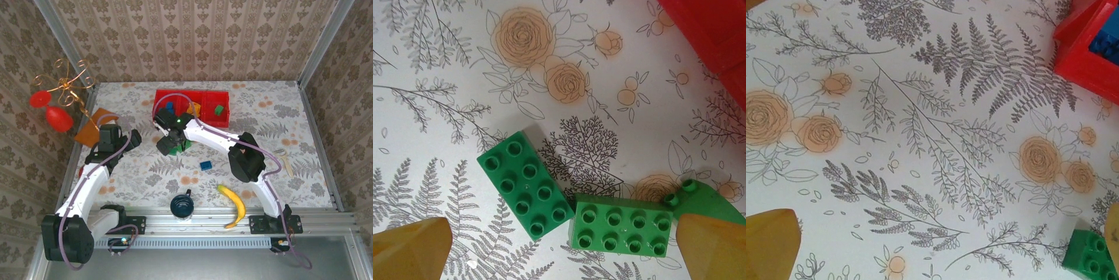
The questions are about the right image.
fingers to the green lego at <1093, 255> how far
about 18.6 centimeters
